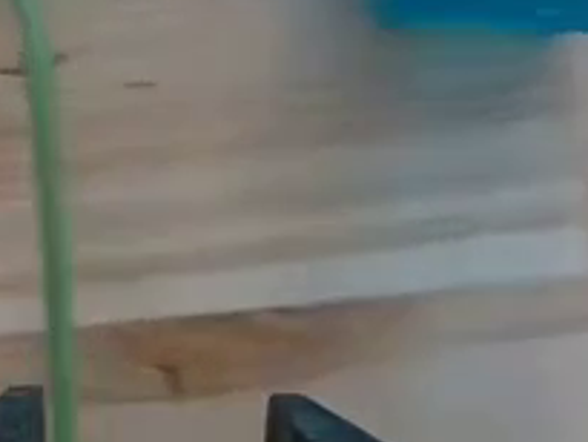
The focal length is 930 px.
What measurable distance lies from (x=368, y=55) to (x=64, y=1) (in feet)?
0.196

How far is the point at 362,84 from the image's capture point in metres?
0.188

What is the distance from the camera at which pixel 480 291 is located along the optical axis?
0.617ft

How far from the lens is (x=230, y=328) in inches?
6.99

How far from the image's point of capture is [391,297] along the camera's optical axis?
18.5 centimetres

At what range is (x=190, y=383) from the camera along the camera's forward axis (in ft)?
0.574

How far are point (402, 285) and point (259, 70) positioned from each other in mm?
49

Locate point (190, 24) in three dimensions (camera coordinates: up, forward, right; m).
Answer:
(0.038, 0.182, -0.020)

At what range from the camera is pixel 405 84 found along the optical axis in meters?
0.189

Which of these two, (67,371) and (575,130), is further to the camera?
(575,130)

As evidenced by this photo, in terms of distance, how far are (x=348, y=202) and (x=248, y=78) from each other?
30mm

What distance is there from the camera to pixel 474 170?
19.0 centimetres

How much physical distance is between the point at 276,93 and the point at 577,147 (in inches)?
2.31

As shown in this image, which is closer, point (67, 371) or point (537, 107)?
point (67, 371)

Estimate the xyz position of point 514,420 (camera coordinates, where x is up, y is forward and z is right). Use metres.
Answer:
(-0.038, 0.187, 0.041)

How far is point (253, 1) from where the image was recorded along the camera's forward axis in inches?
7.29

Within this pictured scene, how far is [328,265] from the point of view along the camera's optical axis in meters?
0.183

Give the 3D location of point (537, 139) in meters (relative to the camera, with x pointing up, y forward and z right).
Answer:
(0.015, 0.193, 0.045)

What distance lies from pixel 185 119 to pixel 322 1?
3.5 centimetres

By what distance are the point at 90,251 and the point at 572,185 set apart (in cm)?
9.3
